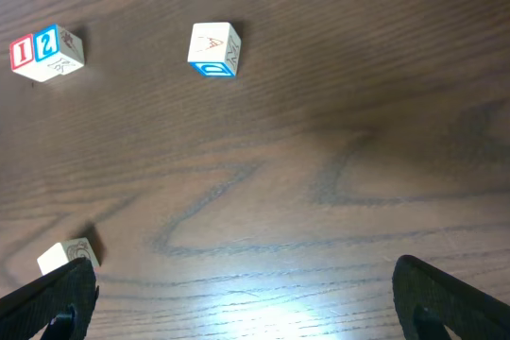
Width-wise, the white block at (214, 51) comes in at 3.8 cm.
